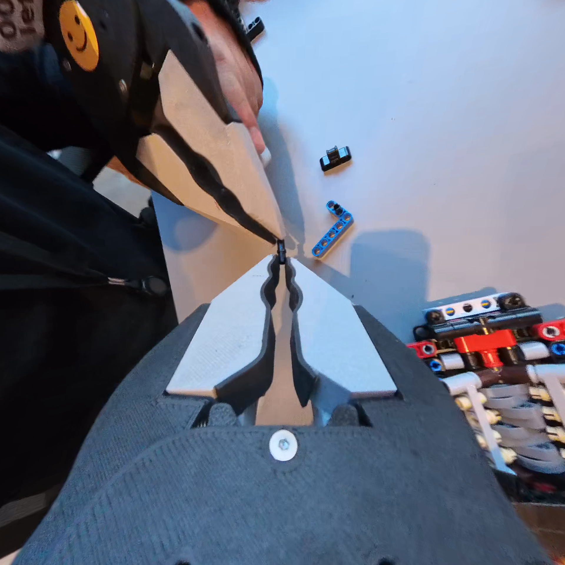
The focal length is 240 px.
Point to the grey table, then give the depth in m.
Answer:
(428, 122), 0.160 m

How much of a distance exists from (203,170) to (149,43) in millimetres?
58

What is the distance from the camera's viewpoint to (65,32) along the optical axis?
0.403 ft

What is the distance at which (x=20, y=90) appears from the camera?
243 millimetres

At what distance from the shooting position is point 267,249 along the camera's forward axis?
0.670 feet

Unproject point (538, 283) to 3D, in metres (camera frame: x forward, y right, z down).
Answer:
(0.128, 0.139, 0.001)

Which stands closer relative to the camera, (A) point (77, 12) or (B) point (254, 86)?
(A) point (77, 12)

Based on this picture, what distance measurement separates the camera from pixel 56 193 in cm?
24.4

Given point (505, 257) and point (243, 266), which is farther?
point (243, 266)

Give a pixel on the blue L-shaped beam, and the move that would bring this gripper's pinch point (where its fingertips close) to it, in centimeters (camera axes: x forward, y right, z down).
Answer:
(333, 232), offset (2.2, 3.8, -2.3)

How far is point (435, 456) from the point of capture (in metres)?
0.052

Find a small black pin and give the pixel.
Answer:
(281,251)

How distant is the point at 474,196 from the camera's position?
0.475 feet

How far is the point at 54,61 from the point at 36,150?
0.293 feet

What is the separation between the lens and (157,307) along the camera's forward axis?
0.939 ft

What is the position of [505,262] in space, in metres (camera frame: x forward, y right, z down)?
(0.135, 0.127, -0.011)

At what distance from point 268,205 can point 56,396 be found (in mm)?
264

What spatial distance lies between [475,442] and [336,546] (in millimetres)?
40

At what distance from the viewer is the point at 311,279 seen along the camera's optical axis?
0.112 m
